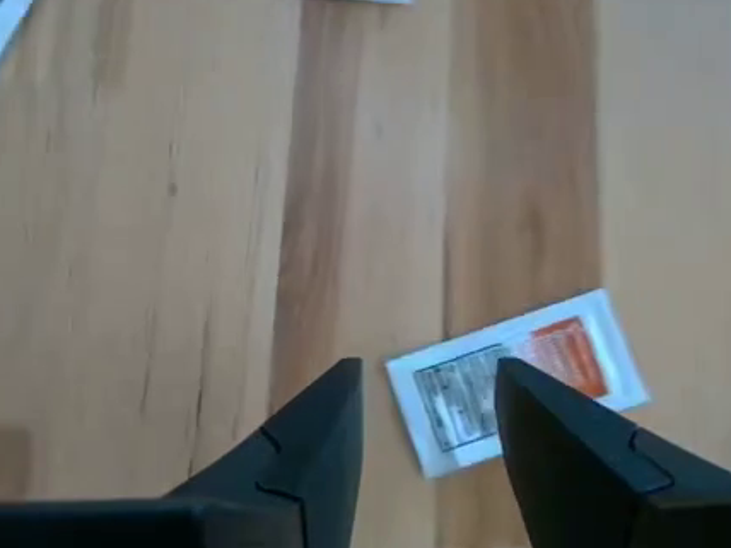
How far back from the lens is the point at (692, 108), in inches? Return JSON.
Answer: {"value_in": 6.6}
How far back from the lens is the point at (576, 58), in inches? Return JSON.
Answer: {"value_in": 6.5}
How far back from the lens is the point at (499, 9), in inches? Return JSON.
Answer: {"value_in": 6.6}
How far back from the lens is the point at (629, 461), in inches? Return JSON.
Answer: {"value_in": 2.5}
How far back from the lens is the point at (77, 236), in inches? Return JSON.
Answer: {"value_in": 6.0}
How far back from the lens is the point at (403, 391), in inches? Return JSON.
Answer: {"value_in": 6.0}
